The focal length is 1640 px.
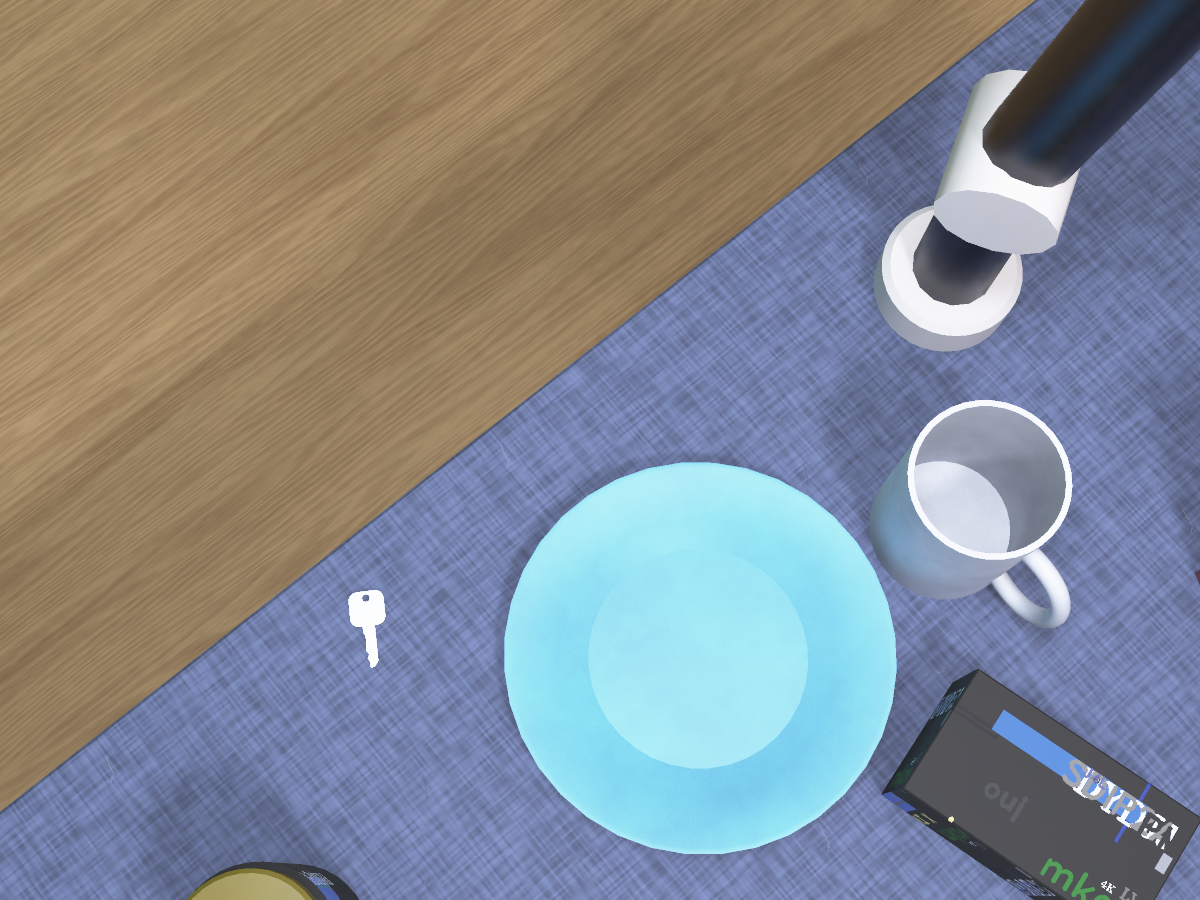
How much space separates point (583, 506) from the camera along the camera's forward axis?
0.872m

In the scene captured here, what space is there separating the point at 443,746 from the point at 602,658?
95 mm

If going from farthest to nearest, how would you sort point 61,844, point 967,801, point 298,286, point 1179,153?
1. point 298,286
2. point 1179,153
3. point 61,844
4. point 967,801

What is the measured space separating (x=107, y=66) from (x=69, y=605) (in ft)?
1.882

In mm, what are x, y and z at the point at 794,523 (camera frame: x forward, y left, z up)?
(876, -104, -39)

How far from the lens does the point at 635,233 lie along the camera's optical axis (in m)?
1.690

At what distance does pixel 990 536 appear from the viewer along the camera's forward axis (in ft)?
2.909

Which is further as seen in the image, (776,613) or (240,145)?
(240,145)

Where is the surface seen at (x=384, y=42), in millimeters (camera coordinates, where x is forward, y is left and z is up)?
(1744, 228, 432)

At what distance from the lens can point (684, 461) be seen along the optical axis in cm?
90.1

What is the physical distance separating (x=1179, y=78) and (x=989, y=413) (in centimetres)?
29.4

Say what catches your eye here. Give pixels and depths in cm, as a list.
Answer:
- mug [977, 504]: 89.1 cm
- plate [700, 658]: 86.9 cm

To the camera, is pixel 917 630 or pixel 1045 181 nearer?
pixel 1045 181

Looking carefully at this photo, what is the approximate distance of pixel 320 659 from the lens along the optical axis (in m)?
0.872

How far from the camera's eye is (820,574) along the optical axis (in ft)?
2.863

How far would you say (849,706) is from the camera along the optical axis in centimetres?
85.3

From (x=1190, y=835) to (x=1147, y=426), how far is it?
230 millimetres

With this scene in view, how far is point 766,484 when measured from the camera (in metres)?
0.876
